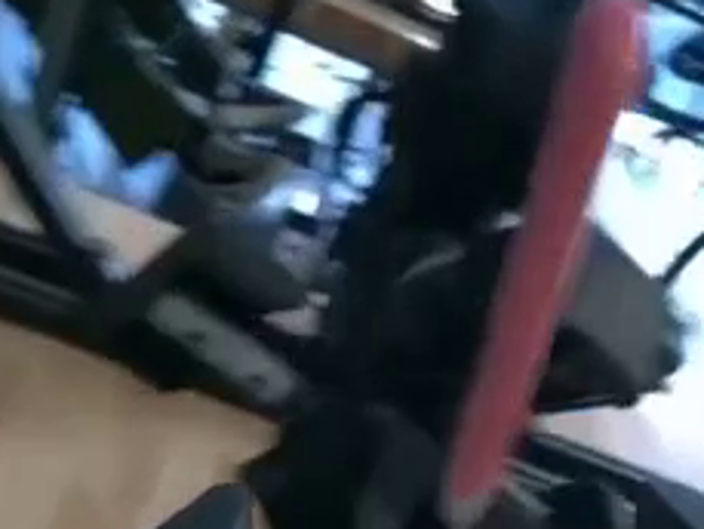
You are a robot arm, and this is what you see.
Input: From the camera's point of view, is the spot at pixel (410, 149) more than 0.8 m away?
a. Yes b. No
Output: b.
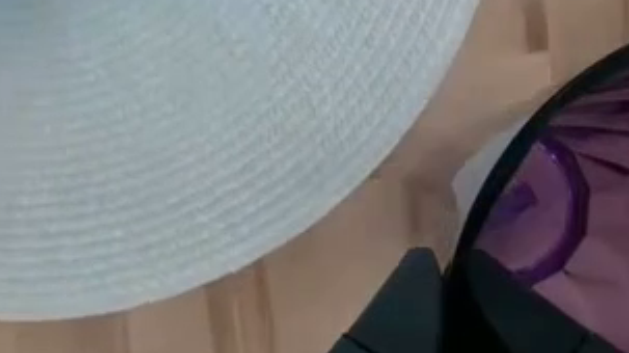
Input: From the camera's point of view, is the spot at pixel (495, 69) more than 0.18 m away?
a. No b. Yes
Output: b.
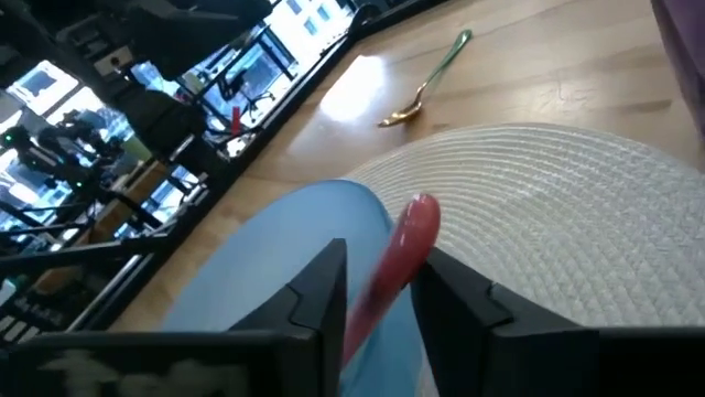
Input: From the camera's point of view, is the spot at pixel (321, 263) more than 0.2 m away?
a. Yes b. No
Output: b.
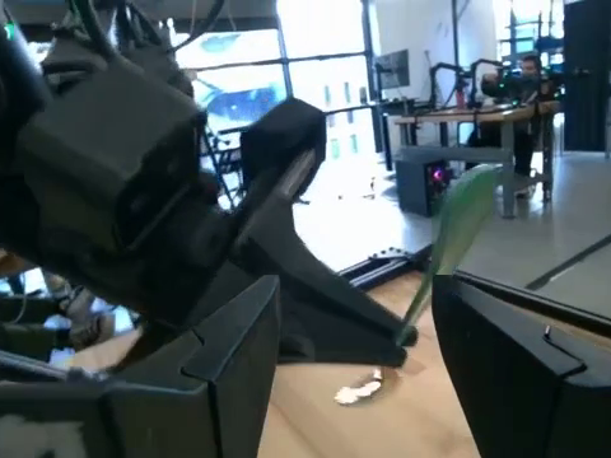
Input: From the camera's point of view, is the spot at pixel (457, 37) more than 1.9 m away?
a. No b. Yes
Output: b.
